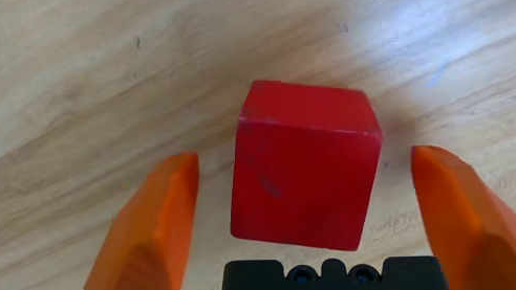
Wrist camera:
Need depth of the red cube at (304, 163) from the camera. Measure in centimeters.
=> 11.5 cm
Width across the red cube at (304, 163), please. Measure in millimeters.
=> 39 mm
